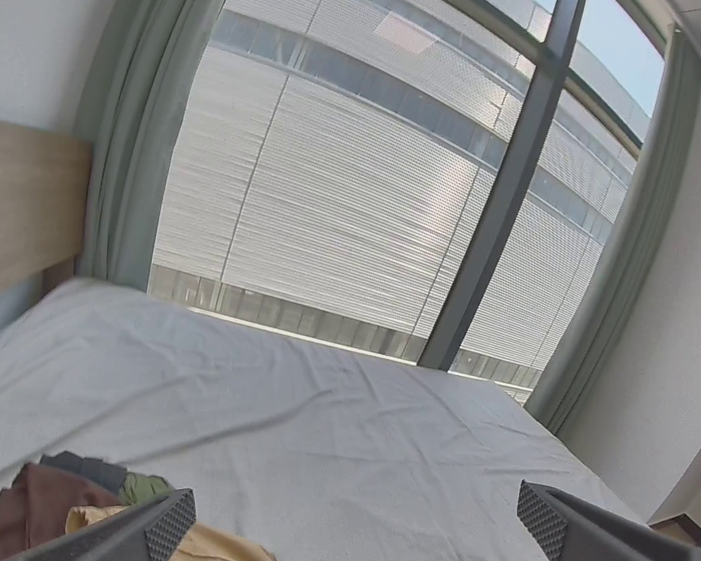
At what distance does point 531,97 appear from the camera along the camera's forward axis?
1514 millimetres

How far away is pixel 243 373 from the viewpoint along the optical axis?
0.924 meters

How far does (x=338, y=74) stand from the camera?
4.246 ft

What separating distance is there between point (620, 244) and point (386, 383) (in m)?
1.541

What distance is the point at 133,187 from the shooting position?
40.79 inches

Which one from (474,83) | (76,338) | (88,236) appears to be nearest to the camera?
(76,338)

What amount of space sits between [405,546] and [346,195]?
123.5 centimetres

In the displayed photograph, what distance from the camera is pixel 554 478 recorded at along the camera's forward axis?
0.923 metres

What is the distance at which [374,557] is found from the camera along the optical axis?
484 mm

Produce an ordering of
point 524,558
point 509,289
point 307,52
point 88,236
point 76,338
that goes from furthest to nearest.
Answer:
point 509,289, point 307,52, point 88,236, point 76,338, point 524,558

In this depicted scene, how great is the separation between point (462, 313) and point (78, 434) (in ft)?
4.924

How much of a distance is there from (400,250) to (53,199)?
51.95 inches

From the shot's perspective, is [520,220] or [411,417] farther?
[520,220]

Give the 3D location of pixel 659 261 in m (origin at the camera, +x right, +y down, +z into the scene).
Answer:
(1.885, -0.165, 1.709)

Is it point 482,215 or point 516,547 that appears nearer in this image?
point 516,547

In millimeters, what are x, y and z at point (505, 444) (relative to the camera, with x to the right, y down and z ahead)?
(548, 562, 1071)

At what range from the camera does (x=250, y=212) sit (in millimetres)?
1328

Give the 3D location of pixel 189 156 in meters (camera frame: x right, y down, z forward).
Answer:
(-0.603, -0.477, 1.215)

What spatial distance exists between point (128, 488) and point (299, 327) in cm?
111.2

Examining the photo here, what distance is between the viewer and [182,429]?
0.617 metres

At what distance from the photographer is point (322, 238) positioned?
144.0 centimetres

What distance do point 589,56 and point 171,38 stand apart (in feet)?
6.699

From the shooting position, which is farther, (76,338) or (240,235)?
(240,235)
